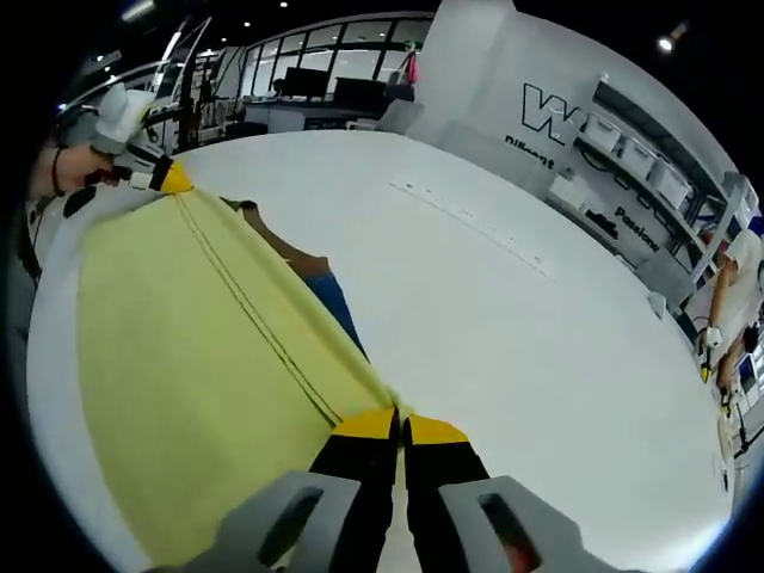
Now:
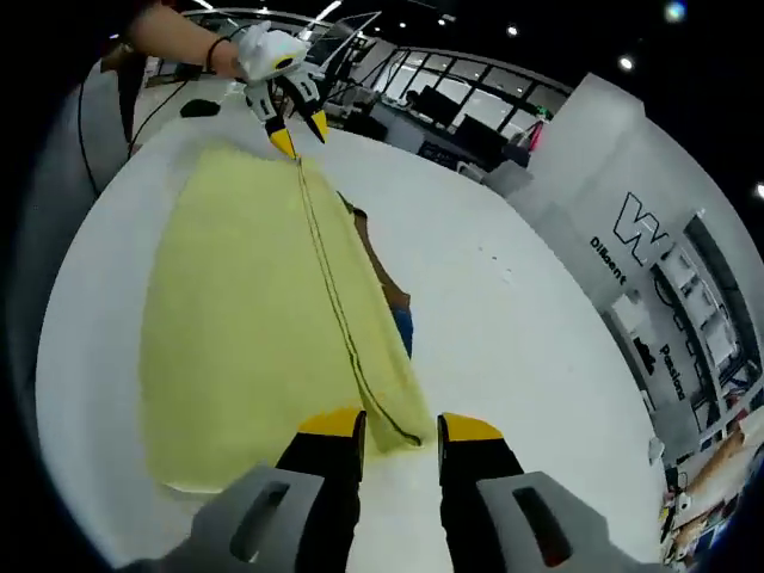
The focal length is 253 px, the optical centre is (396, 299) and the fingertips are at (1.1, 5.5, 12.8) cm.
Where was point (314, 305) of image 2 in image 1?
[226, 319]
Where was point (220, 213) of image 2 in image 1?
[118, 281]
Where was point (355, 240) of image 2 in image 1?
[247, 233]
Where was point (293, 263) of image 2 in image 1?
[193, 288]
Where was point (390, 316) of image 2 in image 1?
[309, 291]
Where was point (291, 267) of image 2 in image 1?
[193, 293]
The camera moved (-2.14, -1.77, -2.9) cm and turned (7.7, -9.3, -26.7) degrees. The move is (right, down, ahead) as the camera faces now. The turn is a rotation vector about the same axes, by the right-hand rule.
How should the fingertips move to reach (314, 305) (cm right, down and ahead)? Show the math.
Match in image 1: (226, 319)
Lens distortion: too large to triangulate
Estimated depth ≈ 16.8 cm
Right of the camera ≈ -5.7 cm
Down from the camera ≈ 0.4 cm
Offset = (right, down, depth) − fingertips = (-5.7, 0.4, 16.8) − (1.1, 5.5, 12.8) = (-6.8, -5.1, 4.0) cm
Would the fingertips close on that exact spot? no
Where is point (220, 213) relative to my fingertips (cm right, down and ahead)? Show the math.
Match in image 1: (118, 281)
Lens distortion: too large to triangulate
Estimated depth ≈ 17.4 cm
Right of the camera ≈ -15.7 cm
Down from the camera ≈ -7.6 cm
Offset = (right, down, depth) − fingertips = (-15.7, -7.6, 17.4) − (1.1, 5.5, 12.8) = (-16.8, -13.1, 4.6) cm
Would the fingertips close on that exact spot? no
